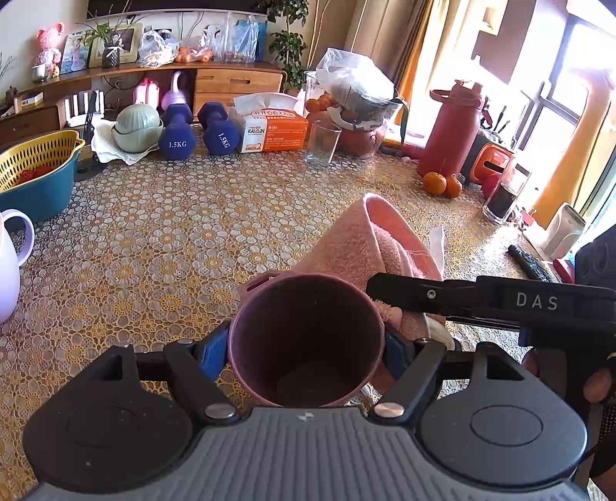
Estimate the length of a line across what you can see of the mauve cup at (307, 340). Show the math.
Physical span ≈ 6.8 cm
Endpoints: (228, 337), (385, 343)
Span in the image = sqrt((385 - 228)^2 + (343 - 337)^2) = 157 px
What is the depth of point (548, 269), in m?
0.483
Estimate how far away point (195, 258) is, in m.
0.296
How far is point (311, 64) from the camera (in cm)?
155.7
